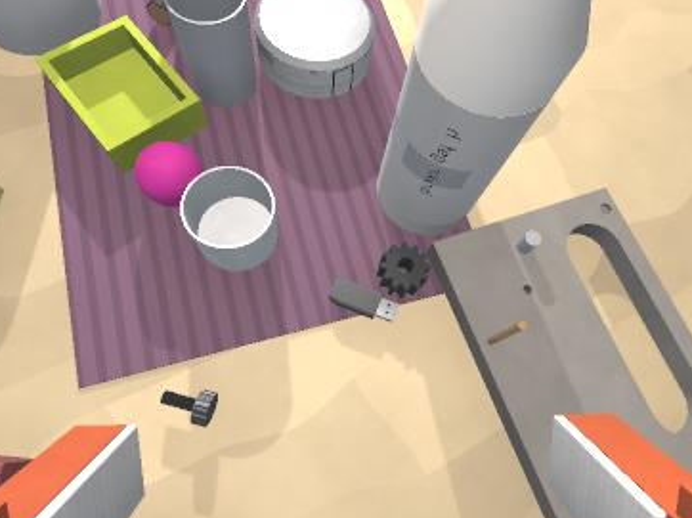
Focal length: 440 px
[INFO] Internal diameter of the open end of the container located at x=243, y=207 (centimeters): 5 cm
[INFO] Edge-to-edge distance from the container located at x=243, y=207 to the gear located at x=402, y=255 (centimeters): 7 cm
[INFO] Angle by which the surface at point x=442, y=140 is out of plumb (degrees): 0°
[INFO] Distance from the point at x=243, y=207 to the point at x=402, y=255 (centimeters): 11 cm
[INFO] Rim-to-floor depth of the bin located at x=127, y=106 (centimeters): 2 cm
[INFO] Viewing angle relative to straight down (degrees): 22°
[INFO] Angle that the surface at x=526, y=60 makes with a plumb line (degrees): 28°
